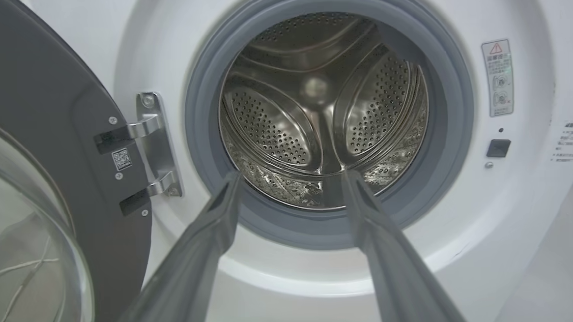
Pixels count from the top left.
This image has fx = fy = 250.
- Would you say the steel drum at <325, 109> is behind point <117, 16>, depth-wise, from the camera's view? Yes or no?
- Yes.
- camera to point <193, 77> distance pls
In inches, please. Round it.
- 11 inches.
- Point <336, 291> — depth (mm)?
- 396 millimetres.
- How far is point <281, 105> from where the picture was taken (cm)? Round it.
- 67 centimetres.
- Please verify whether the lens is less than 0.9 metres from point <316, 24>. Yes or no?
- Yes.
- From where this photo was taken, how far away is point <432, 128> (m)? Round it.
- 0.32 metres.
